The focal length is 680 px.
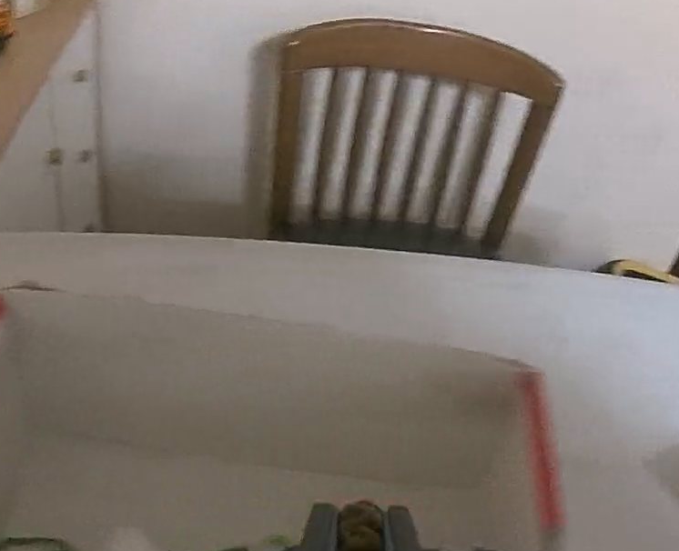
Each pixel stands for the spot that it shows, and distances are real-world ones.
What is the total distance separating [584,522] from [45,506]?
1.057 feet

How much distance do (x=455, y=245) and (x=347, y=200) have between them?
0.21m

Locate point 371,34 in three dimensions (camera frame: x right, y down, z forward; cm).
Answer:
(4.5, -36.0, 96.8)

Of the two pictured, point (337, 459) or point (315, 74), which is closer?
point (337, 459)

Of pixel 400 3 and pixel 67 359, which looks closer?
pixel 67 359

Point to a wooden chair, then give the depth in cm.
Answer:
(408,133), 113.6 cm

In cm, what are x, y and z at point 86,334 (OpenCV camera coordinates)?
(-12.8, 2.7, 32.7)

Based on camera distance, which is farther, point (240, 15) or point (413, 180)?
point (413, 180)

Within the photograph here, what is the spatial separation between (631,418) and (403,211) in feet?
2.51

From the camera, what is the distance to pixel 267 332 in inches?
12.79

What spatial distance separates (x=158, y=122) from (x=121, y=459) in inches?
34.50

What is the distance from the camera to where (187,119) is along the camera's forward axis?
44.87 inches

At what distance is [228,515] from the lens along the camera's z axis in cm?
35.0

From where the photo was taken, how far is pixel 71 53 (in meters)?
0.83

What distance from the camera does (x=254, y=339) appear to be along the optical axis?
32.8 cm

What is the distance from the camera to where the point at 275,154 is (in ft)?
3.48

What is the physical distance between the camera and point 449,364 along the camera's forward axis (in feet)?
1.07

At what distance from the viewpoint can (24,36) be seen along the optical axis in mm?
792
